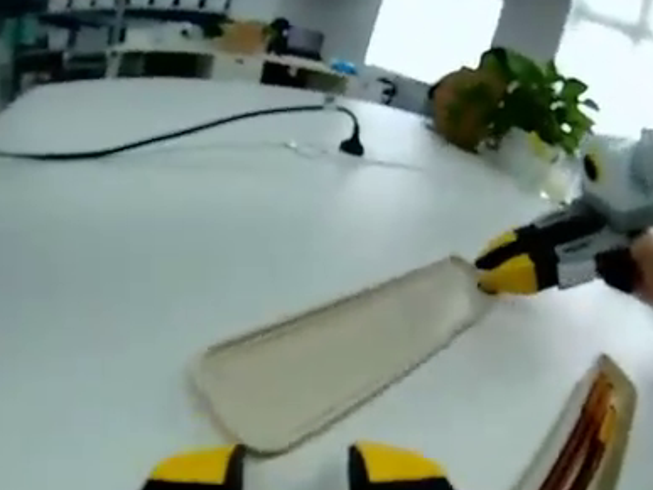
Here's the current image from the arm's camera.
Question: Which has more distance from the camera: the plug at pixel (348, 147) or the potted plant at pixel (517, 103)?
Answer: the potted plant

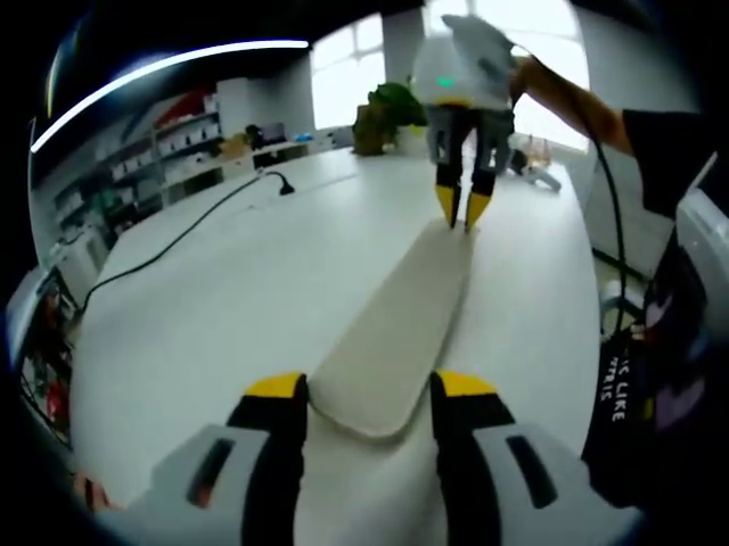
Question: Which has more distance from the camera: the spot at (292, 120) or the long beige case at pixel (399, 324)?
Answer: the spot at (292, 120)

